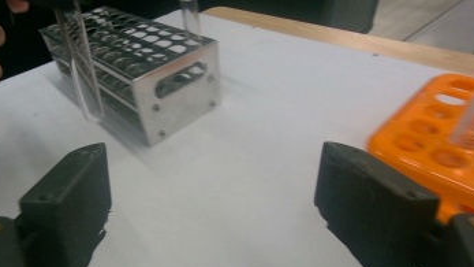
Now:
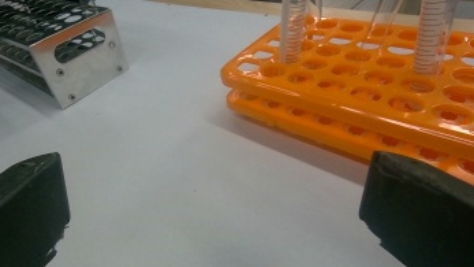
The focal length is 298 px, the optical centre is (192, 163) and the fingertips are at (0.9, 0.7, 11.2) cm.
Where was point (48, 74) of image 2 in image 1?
[144, 110]
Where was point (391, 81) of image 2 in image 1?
out of view
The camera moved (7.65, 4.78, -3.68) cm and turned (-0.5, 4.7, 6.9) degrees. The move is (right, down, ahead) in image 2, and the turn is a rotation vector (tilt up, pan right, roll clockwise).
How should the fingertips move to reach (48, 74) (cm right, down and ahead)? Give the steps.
In image 1: (144, 110)
Lens distortion: small
Without the rotation = (144, 110) rotated by (0.5, -4.7, -6.9) degrees = (112, 114)
Shift in x = 112 - 48 = 64 px
Pixels from centre = 112 - 192 = -80 px
Depth = (focal length × move right - pixels from centre × move ahead) / shift = (298 × 7.65 - (-80) × (-3.68)) / 64 = (2279.7 - 294.4) / 64 = 1985.3 / 64 = 31.0 cm
Right of the camera = (x - centre x) × depth / focal length = (48 - 192) × 31.0 / 298 = -15.0 cm
Down from the camera = (y - centre y) × depth / focal length = (74 - 163) × 31.0 / 298 = -9.3 cm
From the fingertips = (right, down, depth) - fingertips = (-15.0, -9.3, 31.0) - (0.9, 0.7, 11.2) = (-15.9, -10.0, 19.8) cm
If I closed now, would that point be between the fingertips? no
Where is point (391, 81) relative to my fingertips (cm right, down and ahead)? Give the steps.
In image 1: out of view, so can't triangulate
Depth ≈ 19.8 cm
Right of the camera ≈ 13.4 cm
Down from the camera ≈ -5.5 cm
From the fingertips = (right, down, depth) - fingertips = (13.4, -5.5, 19.8) - (0.9, 0.7, 11.2) = (12.5, -6.2, 8.6) cm
If I closed now, would that point be between the fingertips? no
